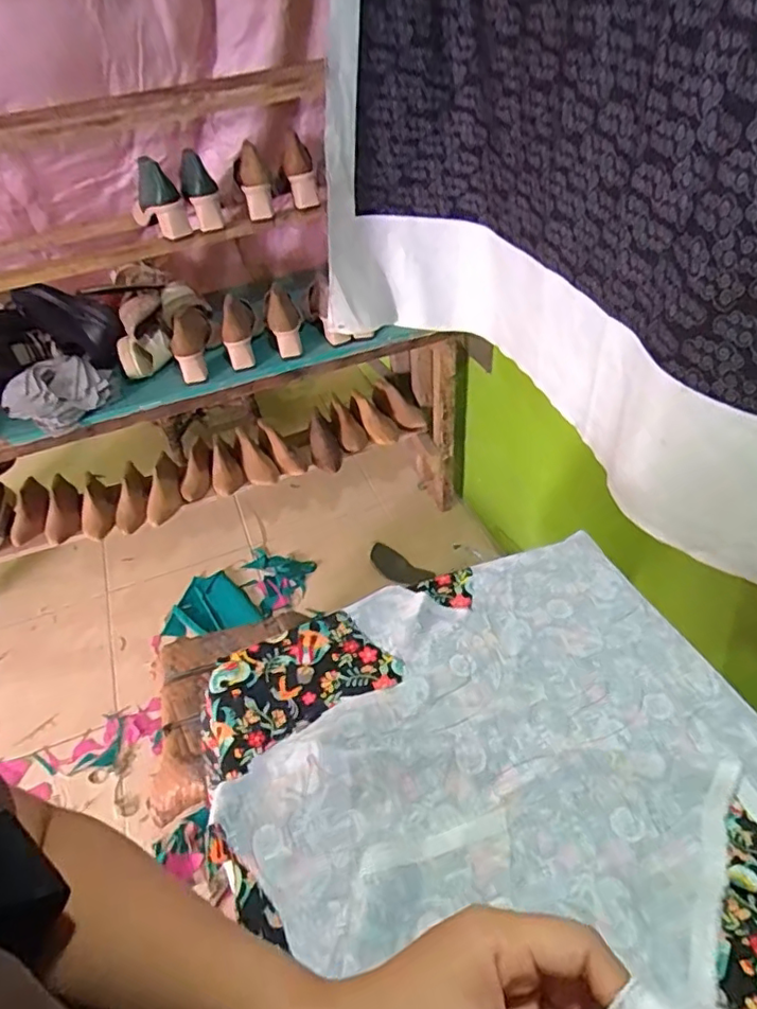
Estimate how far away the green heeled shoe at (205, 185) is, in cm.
118.6
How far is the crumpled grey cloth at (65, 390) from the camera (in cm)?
122.6
